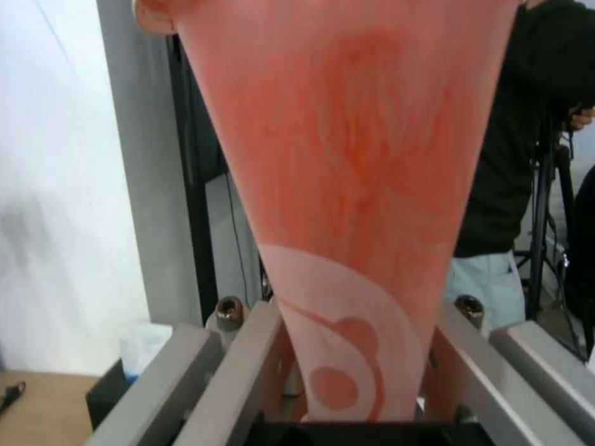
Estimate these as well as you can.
Q: What's the camera's distance to point <131, 270>?
A) 0.72 metres
B) 0.18 metres
C) 0.36 metres
D) 1.45 metres
A: A) 0.72 metres
Q: please estimate depth for point <6, 265>
A) 0.82 metres
B) 1.54 metres
A: A) 0.82 metres
Q: camera distance: point <129, 72> less than point <236, 283>?
A) No
B) Yes
A: B) Yes
